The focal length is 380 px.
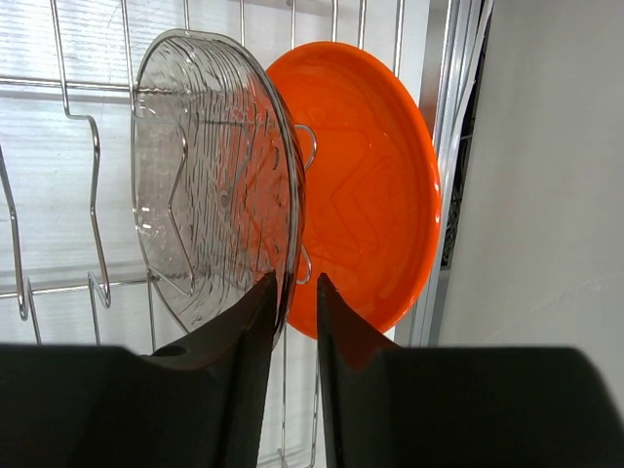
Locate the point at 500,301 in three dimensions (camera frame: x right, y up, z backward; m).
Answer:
(0.181, -0.059, -0.364)

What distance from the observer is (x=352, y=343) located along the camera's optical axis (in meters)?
0.080

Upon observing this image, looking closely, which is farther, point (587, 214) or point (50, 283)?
point (587, 214)

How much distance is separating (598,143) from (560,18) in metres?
0.108

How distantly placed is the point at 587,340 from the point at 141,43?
0.370 metres

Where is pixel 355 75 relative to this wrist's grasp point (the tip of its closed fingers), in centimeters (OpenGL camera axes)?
(2.5, 8.8, -1.6)

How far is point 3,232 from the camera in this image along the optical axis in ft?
0.705

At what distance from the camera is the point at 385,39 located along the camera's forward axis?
27.4 centimetres

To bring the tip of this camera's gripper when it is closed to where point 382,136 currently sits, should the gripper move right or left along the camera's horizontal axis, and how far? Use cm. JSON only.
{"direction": "right", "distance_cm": 3.7}

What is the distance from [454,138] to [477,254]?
0.120 m

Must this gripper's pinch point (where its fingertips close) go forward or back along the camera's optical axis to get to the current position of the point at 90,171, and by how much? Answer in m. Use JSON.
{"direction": "forward", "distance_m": 0.074}

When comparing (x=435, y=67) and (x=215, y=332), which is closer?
(x=215, y=332)

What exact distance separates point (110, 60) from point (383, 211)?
0.174m

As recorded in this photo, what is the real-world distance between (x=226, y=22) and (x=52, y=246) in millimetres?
171

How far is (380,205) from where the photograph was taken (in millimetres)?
173

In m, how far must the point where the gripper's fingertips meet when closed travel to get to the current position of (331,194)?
0.061

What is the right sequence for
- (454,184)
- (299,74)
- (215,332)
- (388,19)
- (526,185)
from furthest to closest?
(454,184)
(526,185)
(388,19)
(299,74)
(215,332)

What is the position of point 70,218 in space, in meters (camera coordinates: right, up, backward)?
(-0.145, 0.013, -0.227)

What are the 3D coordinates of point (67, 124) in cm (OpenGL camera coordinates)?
(-13.8, 6.5, -21.3)

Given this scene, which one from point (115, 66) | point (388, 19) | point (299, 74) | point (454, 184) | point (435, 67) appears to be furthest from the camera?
point (454, 184)

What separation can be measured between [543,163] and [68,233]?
35.8 cm

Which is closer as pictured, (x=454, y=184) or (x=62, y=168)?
(x=62, y=168)

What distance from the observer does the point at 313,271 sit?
0.204 meters

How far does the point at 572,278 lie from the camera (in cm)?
29.9

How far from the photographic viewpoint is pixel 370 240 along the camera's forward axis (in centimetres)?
18.0

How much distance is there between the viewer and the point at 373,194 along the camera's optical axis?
0.176 meters

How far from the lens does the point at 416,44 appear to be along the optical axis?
28.5 cm
